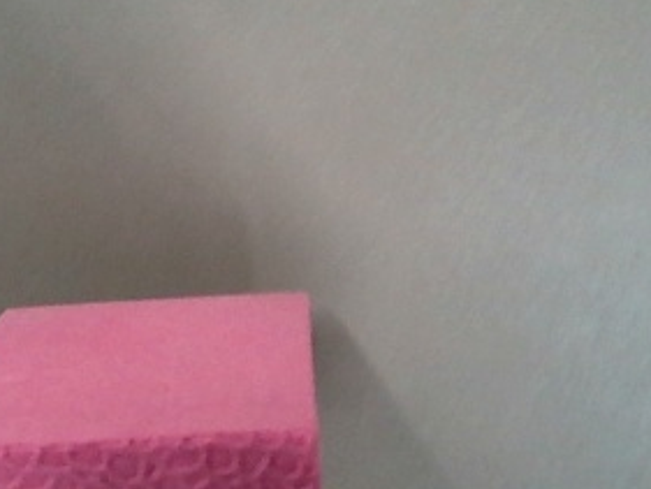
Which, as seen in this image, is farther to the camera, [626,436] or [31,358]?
[626,436]

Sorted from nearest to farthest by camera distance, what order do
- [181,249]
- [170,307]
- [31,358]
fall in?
[31,358]
[170,307]
[181,249]

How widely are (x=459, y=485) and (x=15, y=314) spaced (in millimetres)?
106

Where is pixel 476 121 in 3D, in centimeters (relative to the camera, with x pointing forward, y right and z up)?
(19.1, 3.0, 2.5)

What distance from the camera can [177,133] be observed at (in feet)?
0.632

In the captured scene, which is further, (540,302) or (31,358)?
(540,302)

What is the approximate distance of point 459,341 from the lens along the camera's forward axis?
0.201 m

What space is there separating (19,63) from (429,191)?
9.3 centimetres

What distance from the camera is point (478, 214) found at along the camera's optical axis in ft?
0.640

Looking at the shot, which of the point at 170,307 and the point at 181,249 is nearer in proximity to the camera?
the point at 170,307

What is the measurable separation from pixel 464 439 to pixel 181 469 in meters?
0.101

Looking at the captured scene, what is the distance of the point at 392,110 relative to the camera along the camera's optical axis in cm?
19.1

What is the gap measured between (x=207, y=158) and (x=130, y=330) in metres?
0.048

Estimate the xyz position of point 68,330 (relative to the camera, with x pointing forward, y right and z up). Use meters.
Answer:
(0.164, -0.048, -0.016)

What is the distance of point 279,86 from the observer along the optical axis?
19.0 cm

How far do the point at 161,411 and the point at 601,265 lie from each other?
0.109 m

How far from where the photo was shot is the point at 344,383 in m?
0.204

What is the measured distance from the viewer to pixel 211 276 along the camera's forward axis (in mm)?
199

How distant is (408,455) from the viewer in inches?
8.15

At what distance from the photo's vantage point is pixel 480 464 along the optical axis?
0.679ft

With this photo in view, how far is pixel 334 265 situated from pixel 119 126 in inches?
2.20

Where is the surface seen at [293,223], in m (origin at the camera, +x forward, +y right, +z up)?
(0.196, -0.007, 0.004)

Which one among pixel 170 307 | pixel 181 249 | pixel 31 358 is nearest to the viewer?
pixel 31 358
